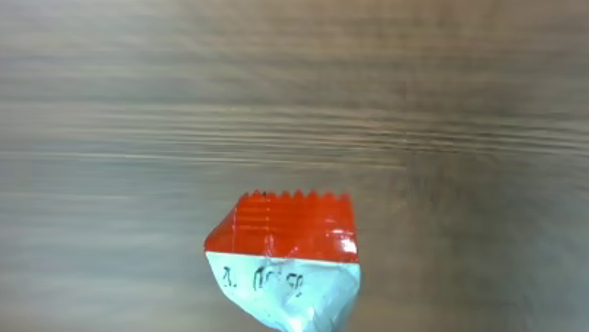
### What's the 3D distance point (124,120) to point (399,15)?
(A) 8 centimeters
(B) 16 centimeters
(A) 8 centimeters

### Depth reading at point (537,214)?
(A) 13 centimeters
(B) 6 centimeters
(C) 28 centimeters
(A) 13 centimeters

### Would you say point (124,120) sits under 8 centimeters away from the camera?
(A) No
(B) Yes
(A) No

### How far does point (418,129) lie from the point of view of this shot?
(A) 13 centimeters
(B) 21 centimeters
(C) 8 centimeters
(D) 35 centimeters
(A) 13 centimeters

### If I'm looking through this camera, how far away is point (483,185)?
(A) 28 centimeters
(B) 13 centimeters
(B) 13 centimeters

